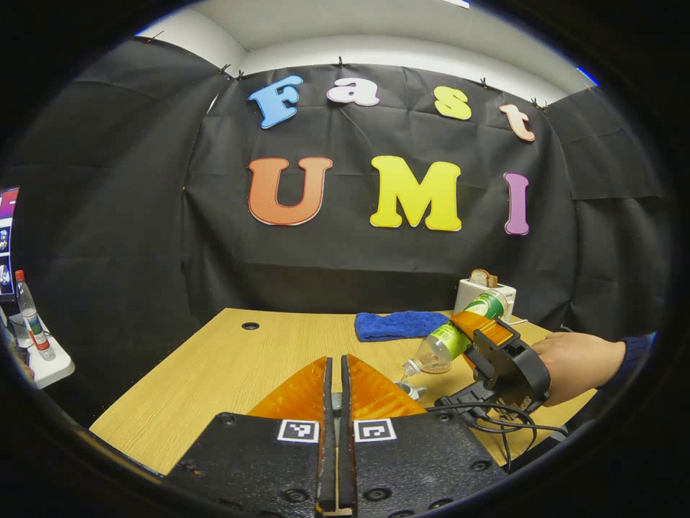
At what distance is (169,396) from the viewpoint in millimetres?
235

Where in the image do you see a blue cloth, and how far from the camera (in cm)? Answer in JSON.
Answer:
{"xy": [399, 324], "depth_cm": 63.8}

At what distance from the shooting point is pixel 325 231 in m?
0.768

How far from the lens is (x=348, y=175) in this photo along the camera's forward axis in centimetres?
77.3

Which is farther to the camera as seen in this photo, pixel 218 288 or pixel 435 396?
pixel 218 288

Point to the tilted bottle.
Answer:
(449, 337)

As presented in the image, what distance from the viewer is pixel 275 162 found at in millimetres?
768

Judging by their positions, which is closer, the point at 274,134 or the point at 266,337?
the point at 266,337

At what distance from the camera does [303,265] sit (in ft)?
2.499

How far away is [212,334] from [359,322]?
1.395 feet

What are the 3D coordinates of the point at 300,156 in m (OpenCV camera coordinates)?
(-0.162, -0.440, 0.776)

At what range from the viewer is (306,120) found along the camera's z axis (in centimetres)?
76.9

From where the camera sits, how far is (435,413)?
6.5 centimetres

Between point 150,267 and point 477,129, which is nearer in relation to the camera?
point 150,267

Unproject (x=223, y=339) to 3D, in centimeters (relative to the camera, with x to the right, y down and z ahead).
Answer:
(-31.0, 23.6, 49.8)

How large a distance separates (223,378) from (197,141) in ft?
3.222

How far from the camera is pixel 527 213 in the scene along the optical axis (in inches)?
28.49

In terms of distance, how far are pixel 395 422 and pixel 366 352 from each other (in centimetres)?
48.9

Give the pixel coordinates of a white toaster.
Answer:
[484,291]

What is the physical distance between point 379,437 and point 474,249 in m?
0.858

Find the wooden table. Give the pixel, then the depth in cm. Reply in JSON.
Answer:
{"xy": [218, 375], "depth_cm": 34.5}
